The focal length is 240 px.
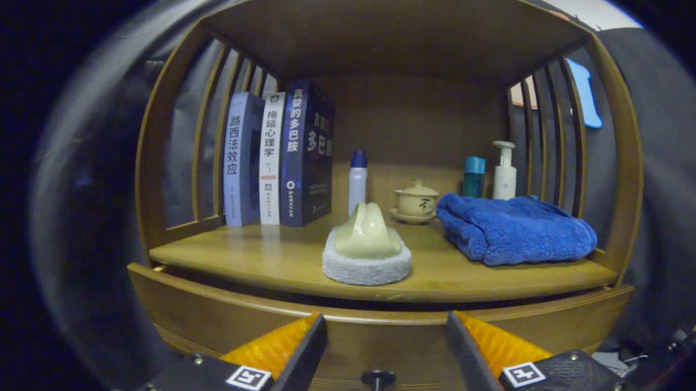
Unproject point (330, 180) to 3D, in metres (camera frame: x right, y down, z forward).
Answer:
(-0.039, -0.038, 0.524)

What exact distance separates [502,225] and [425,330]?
14.1 cm

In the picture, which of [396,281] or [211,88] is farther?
[211,88]

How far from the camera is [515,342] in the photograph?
7.2cm

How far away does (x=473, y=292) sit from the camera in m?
0.151

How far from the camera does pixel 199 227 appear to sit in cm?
31.4

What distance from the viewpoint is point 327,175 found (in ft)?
1.656

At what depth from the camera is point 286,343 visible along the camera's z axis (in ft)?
0.311

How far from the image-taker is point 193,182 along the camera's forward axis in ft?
1.019

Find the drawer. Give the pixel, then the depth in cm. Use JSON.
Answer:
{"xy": [383, 334], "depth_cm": 12.5}

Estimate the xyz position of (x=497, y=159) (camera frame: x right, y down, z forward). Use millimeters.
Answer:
(330, -105, 468)

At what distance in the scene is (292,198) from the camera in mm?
379

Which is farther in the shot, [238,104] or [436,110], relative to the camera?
[436,110]

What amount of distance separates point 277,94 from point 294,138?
107mm

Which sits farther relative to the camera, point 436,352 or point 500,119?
point 500,119

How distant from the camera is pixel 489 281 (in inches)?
6.49

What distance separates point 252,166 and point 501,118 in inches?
21.13

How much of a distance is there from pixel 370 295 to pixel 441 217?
7.89 inches
